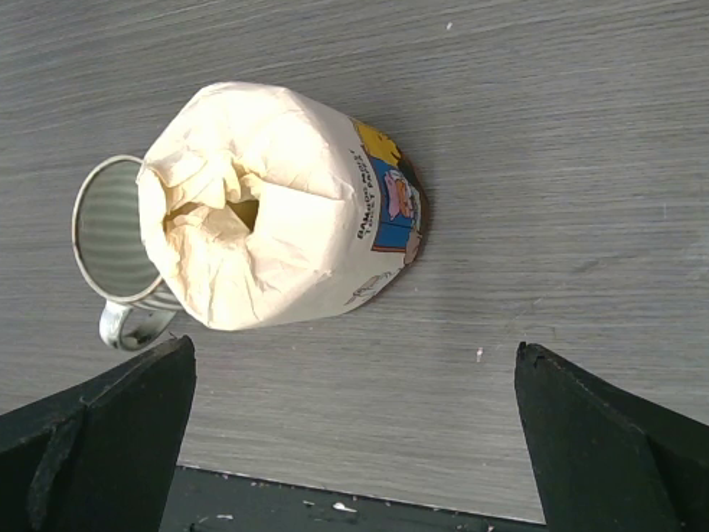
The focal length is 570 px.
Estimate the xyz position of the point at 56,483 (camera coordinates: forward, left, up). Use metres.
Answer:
(0.083, 0.044, -0.032)

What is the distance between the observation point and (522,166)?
0.317 meters

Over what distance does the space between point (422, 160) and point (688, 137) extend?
140 millimetres

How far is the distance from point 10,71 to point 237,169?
33.8 centimetres

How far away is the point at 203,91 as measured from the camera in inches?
10.47

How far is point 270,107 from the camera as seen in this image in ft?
0.812

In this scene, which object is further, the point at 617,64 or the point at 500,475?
the point at 500,475

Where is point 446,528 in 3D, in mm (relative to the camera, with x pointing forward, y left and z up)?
(332, -55, -158)

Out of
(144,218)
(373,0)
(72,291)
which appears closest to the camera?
(144,218)

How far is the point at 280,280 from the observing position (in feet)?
0.808

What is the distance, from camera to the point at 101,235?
1.186 ft

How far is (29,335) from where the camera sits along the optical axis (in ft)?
1.534

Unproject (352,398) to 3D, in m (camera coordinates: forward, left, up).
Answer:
(0.356, 0.001, -0.084)

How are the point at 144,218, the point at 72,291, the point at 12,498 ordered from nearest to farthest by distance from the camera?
1. the point at 12,498
2. the point at 144,218
3. the point at 72,291

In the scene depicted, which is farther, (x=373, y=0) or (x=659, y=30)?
(x=373, y=0)

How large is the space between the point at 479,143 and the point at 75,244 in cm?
25.1

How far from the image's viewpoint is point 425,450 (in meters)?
0.338

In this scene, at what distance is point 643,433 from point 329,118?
0.202 metres

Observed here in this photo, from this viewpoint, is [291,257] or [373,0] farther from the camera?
[373,0]

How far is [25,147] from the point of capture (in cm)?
46.8

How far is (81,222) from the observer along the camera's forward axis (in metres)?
0.351

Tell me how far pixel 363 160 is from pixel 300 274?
60 millimetres

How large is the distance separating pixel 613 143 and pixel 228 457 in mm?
316
